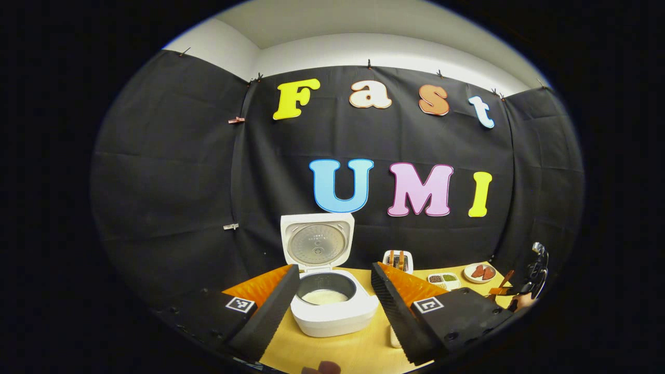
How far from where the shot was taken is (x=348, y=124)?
83.1 cm

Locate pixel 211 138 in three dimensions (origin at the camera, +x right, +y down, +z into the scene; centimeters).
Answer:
(-68.8, -33.1, 70.9)

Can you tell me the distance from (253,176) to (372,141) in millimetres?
730

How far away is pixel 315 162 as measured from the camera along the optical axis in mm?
871

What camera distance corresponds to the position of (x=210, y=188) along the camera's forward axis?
2.435 feet

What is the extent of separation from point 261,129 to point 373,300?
1100 millimetres

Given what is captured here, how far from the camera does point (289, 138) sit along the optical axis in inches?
34.85

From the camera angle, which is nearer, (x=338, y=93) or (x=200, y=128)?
(x=200, y=128)

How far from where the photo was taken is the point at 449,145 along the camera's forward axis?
708mm

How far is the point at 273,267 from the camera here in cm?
98.6

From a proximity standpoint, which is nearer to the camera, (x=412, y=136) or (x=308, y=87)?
(x=412, y=136)

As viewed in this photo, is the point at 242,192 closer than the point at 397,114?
No

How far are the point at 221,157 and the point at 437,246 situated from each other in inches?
54.62

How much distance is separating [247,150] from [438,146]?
1.113 meters

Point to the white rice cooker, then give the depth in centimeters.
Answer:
(332, 311), 32.1 centimeters

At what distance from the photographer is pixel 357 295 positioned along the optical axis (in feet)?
1.312

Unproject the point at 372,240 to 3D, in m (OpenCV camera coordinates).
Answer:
(0.212, 0.306, 0.848)

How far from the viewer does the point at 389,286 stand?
0.096 m
